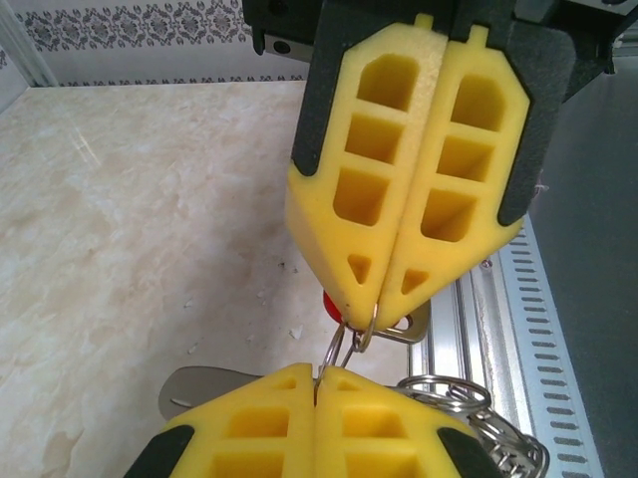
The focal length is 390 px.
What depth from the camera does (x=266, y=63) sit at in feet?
2.34

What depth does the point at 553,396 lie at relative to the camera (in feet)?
0.99

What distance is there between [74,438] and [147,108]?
1.696 feet

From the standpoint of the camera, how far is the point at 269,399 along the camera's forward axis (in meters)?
0.07

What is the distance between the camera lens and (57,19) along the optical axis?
71.6 cm

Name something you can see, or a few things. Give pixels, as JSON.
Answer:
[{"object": "keyring", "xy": [461, 394]}, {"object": "red-headed key", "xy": [330, 303]}]

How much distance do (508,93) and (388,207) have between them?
34mm

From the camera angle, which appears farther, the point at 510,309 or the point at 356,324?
the point at 510,309

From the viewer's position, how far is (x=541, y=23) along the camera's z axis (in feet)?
0.26

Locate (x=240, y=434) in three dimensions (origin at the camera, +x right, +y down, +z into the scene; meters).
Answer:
(-0.013, 0.036, 0.072)

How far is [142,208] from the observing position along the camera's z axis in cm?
49.1

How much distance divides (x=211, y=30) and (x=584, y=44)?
2.326 ft

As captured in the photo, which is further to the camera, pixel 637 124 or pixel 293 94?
pixel 293 94

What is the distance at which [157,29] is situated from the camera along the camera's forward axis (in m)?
0.70

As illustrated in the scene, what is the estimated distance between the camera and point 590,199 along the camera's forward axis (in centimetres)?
42.5

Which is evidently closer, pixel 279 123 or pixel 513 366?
pixel 513 366

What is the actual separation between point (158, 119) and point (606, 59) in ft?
2.06

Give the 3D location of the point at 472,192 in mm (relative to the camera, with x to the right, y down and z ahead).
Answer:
(33, -10, 81)
